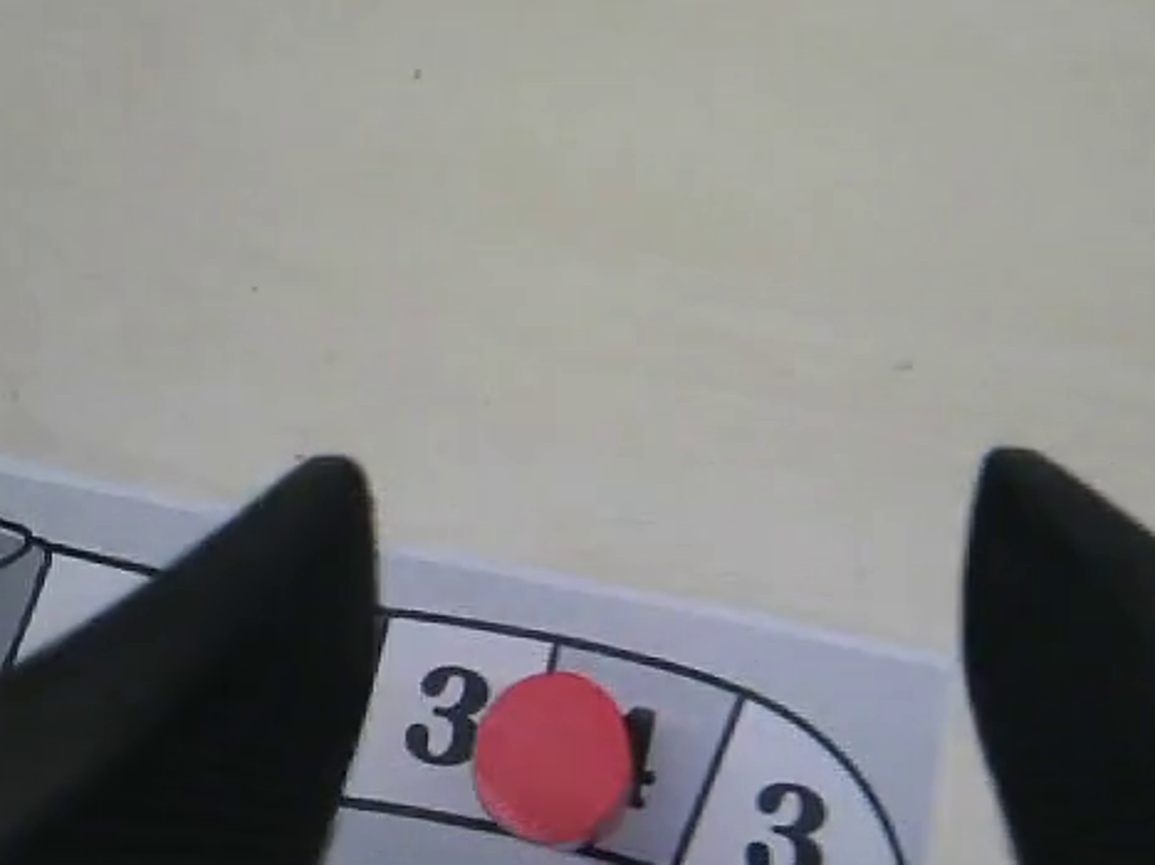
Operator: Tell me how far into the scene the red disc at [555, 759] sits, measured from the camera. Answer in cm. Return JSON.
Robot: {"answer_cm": 25}
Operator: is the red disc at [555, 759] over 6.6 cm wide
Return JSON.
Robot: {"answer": false}
